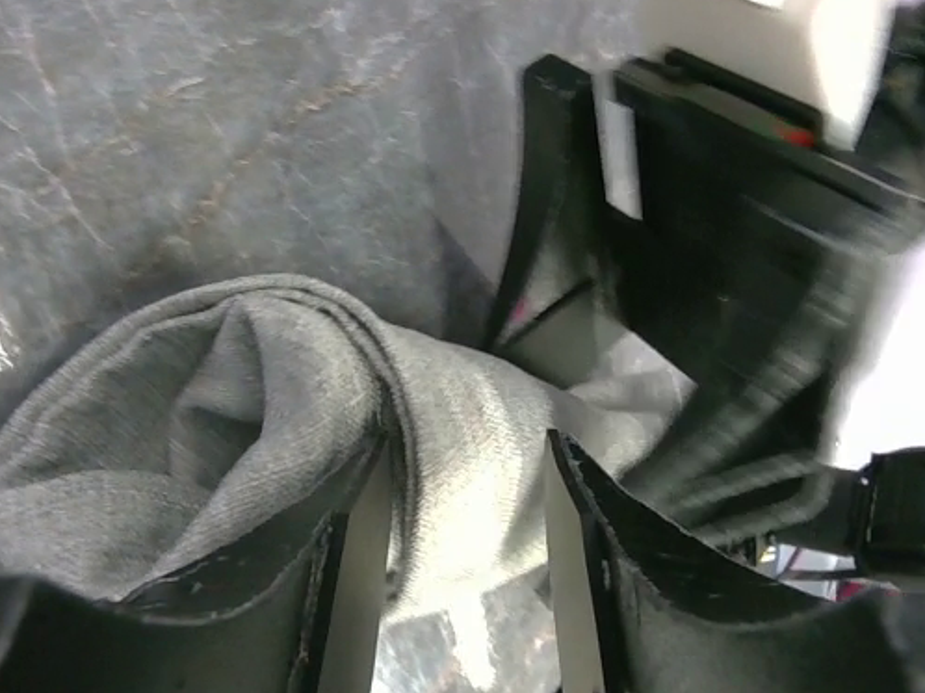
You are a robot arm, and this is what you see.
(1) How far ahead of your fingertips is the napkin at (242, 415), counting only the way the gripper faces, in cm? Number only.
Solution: 0.6
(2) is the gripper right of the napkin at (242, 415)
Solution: Yes.
